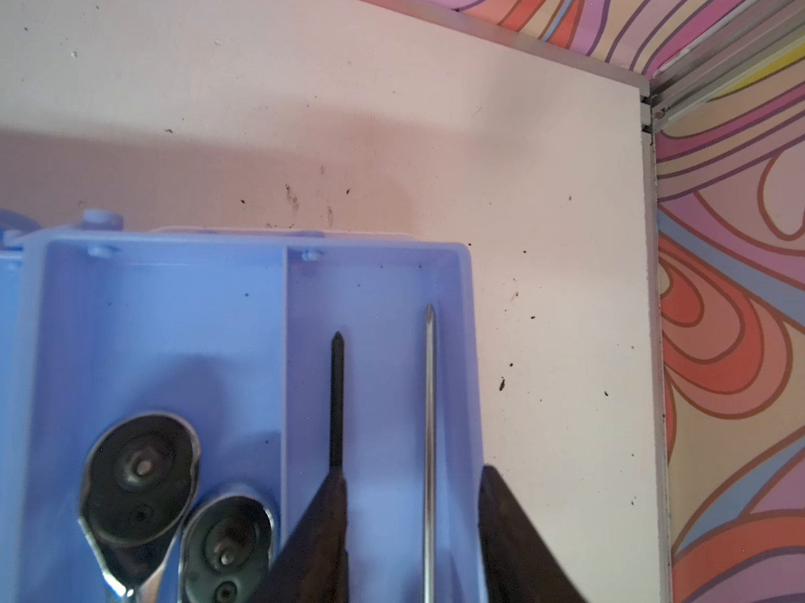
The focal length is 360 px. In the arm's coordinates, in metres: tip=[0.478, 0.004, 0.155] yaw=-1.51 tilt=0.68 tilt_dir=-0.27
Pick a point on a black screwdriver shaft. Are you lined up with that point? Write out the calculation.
Black screwdriver shaft: at (337, 397)
Spot straight below the gripper: (377, 452)
Gap right in the image ≈ -0.015 m
Gap up in the image ≈ 0.019 m
Image right, in the arm's axes = (cos(yaw), sin(yaw)) = (cos(-1.51), sin(-1.51)) = (0.061, -0.998)
Image up, in the arm's axes = (-sin(yaw), cos(yaw)) = (0.998, 0.061)
Move = gap right · image right + gap up · image up = -0.015 · (0.061, -0.998) + 0.019 · (0.998, 0.061) = (0.018, 0.016) m
New position = tip + move = (0.478, 0.004) + (0.018, 0.016) = (0.496, 0.020) m
Distance to move = √(0.018² + 0.016²) = 0.024 m
Lined up (within 0.02 m)? 0.024 ≥ 0.02, so no
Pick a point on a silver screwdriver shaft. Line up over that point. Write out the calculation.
Silver screwdriver shaft: at (430, 408)
Spot straight below the gripper: (377, 452)
Gap right in the image ≈ 0.020 m
Gap up in the image ≈ 0.014 m
Image right, in the arm's axes = (cos(yaw), sin(yaw)) = (cos(-1.51), sin(-1.51)) = (0.061, -0.998)
Image up, in the arm's axes = (-sin(yaw), cos(yaw)) = (0.998, 0.061)
Move = gap right · image right + gap up · image up = 0.020 · (0.061, -0.998) + 0.014 · (0.998, 0.061) = (0.015, -0.019) m
New position = tip + move = (0.478, 0.004) + (0.015, -0.019) = (0.493, -0.015) m
Distance to move = √(0.015² + (-0.019)²) = 0.024 m
Lined up before the move (within 0.02 m)? 0.024 ≥ 0.02, so no
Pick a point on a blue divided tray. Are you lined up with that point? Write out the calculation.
Blue divided tray: at (166, 308)
Spot straight below the gripper: (377, 452)
Gap right in the image ≈ -0.069 m
Gap up in the image ≈ 0.046 m
Image right, in the arm's axes = (cos(yaw), sin(yaw)) = (cos(-1.51), sin(-1.51)) = (0.061, -0.998)
Image up, in the arm's axes = (-sin(yaw), cos(yaw)) = (0.998, 0.061)
Move = gap right · image right + gap up · image up = -0.069 · (0.061, -0.998) + 0.046 · (0.998, 0.061) = (0.042, 0.072) m
New position = tip + move = (0.478, 0.004) + (0.042, 0.072) = (0.520, 0.076) m
Distance to move = √(0.042² + 0.072²) = 0.083 m
Lined up (within 0.02 m)? 0.083 ≥ 0.02, so no
